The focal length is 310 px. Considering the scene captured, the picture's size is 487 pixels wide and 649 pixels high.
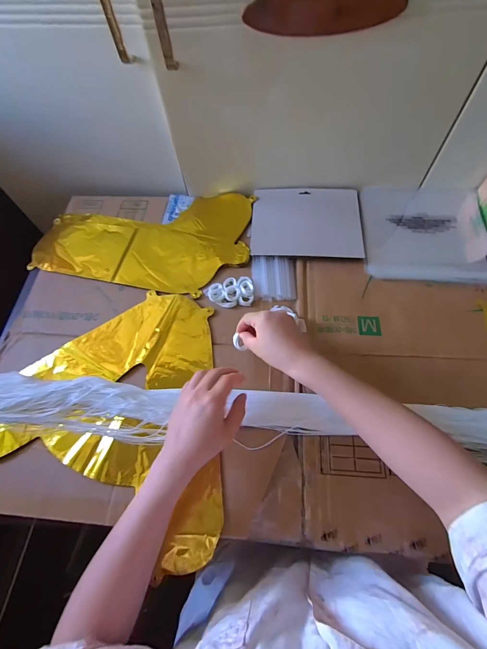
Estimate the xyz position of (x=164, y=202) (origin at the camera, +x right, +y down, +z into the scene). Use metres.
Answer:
(-0.163, -0.251, 0.644)

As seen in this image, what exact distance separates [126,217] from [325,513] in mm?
615

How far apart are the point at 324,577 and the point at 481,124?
0.855m

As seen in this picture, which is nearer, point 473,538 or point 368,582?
point 473,538

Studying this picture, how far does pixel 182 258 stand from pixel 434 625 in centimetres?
54.1

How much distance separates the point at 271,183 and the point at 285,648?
2.363 feet

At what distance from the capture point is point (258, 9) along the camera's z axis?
388mm

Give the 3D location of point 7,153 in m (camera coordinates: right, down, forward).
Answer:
(-0.556, -0.403, 0.738)

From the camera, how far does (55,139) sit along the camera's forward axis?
2.582 feet

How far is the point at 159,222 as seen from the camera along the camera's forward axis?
24.55 inches

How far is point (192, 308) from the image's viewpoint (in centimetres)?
51.6

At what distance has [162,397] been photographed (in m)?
0.440

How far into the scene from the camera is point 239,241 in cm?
57.4

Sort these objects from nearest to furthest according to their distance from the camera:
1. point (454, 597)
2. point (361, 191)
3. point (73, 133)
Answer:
point (454, 597), point (361, 191), point (73, 133)

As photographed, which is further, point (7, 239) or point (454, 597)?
point (7, 239)

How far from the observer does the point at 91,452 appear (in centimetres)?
43.6

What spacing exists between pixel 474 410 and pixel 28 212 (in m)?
1.049

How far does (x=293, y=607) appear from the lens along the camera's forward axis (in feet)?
1.003

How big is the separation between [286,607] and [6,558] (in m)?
1.300

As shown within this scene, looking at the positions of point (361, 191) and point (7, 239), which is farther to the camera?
point (7, 239)

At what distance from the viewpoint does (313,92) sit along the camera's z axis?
0.563 metres

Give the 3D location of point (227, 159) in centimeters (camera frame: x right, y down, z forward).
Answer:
(-3.4, -35.6, 67.2)

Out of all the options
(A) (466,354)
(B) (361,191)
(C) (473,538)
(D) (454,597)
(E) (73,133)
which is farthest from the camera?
(E) (73,133)
